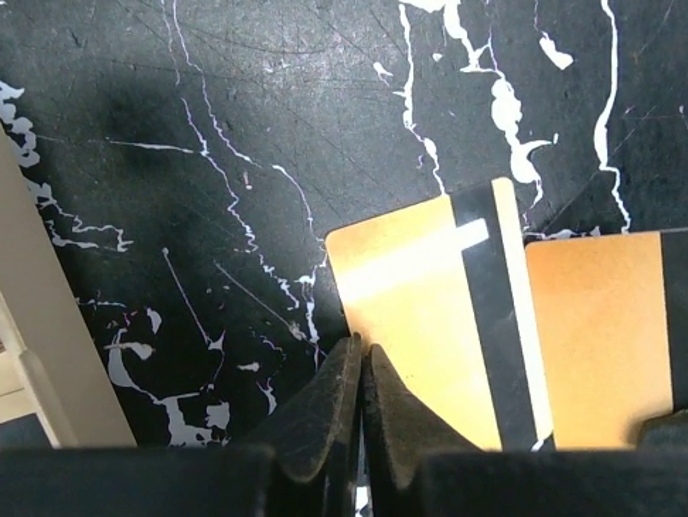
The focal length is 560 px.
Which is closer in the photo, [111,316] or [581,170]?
[111,316]

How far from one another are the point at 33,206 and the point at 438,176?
9.4cm

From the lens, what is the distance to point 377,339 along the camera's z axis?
0.150 metres

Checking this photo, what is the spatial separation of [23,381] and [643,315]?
14.3cm

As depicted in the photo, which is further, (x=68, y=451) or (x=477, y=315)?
(x=477, y=315)

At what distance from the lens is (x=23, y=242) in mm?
108

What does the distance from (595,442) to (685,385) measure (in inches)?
1.29

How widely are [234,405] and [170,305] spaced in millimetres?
32

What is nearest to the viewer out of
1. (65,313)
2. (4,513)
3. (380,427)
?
(4,513)

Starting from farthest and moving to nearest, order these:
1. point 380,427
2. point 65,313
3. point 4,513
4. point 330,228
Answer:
point 330,228 → point 65,313 → point 380,427 → point 4,513

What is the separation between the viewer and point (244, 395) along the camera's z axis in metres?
0.145

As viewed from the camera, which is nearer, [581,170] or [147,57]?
[147,57]

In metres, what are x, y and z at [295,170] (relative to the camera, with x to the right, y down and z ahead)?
(-0.012, -0.021, 0.136)

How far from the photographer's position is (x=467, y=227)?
14.9cm

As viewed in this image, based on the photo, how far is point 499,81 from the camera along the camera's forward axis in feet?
0.469

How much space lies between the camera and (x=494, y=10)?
5.47 inches

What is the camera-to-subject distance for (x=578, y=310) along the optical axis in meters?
0.152

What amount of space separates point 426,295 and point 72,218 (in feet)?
0.290

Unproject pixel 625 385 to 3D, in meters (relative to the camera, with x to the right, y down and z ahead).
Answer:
(0.081, 0.037, 0.154)

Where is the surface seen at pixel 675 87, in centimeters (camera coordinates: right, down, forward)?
(9.5, -4.9, 15.6)

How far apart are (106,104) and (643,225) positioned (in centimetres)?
14.9

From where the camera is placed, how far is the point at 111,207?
0.420ft

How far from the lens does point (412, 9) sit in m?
0.134
